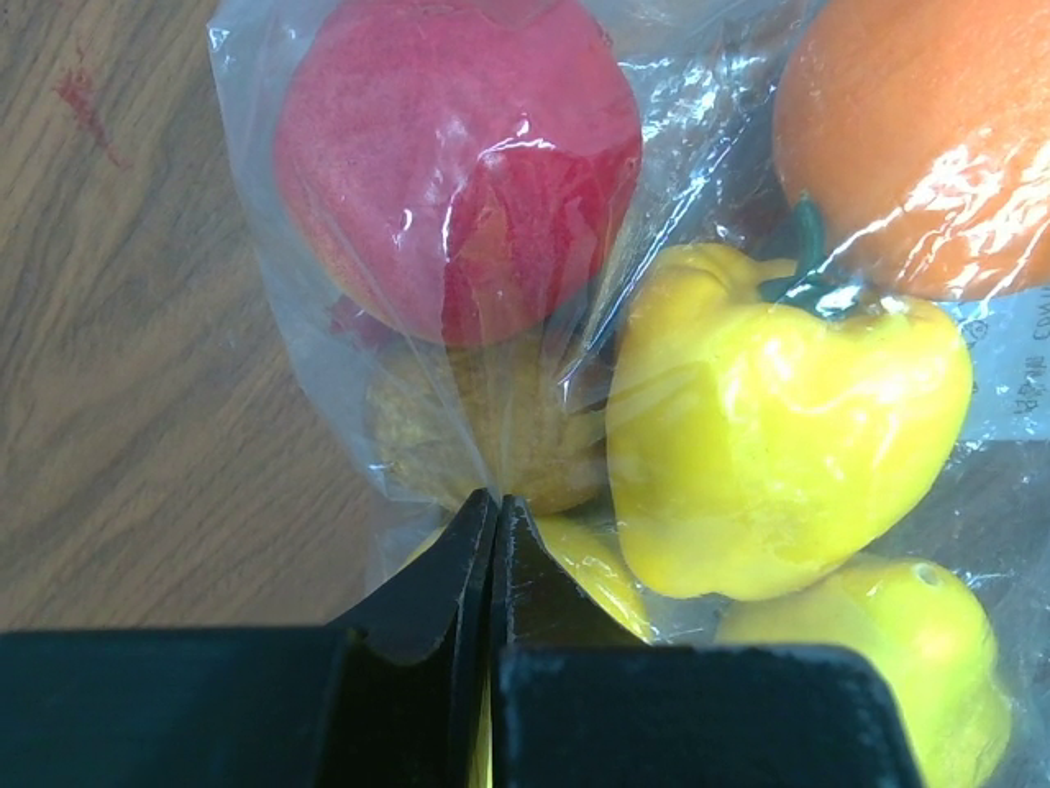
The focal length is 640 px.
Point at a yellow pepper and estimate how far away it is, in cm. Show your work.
Position in the image: (778, 434)
Endpoints: (609, 399), (934, 477)
Size in the image = √((934 - 609)² + (477 - 399)²) = 334 px
True size ≈ 6.9 cm
Depth = focal length × true size / size in the image = 640 × 6.9 / 334 = 13.2 cm
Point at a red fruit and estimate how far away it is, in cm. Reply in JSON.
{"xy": [456, 148], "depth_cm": 11.6}
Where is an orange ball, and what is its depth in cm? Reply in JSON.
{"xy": [913, 119], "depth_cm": 11.6}
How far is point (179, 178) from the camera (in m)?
0.179
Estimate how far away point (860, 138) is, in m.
0.120
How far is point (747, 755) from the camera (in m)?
0.030
